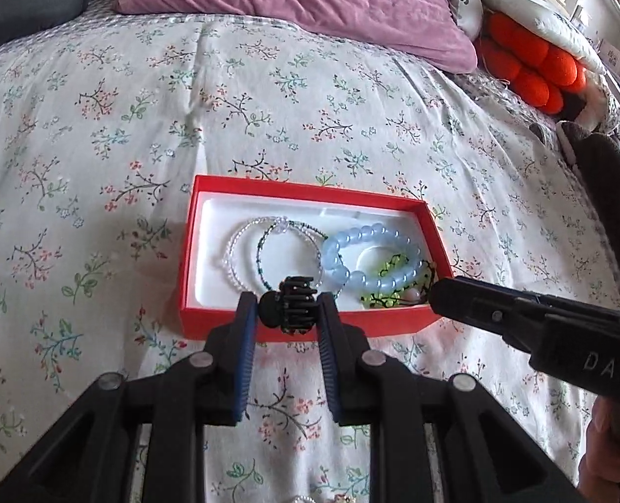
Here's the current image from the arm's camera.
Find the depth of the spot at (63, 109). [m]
0.23
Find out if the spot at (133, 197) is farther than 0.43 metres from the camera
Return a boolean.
false
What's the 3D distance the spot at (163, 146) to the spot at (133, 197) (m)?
0.06
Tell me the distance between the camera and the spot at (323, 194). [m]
0.21
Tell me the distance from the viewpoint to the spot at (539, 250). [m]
0.33
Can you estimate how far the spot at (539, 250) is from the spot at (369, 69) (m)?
0.35
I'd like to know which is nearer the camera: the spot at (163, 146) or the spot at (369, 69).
spot at (163, 146)
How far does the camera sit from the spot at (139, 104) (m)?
0.26
